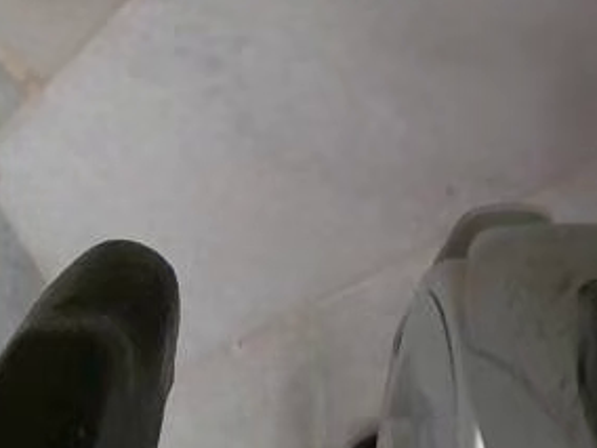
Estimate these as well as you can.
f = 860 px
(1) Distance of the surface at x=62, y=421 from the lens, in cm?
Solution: Approximately 6.4 cm
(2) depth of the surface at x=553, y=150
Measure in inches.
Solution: Approximately 22.8 in
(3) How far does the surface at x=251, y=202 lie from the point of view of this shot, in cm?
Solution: Approximately 57.2 cm
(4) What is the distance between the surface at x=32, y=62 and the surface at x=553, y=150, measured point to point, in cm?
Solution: Approximately 35.7 cm
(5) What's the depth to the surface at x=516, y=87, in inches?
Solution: Approximately 23.0 in
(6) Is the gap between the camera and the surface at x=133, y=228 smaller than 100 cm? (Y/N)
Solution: Y
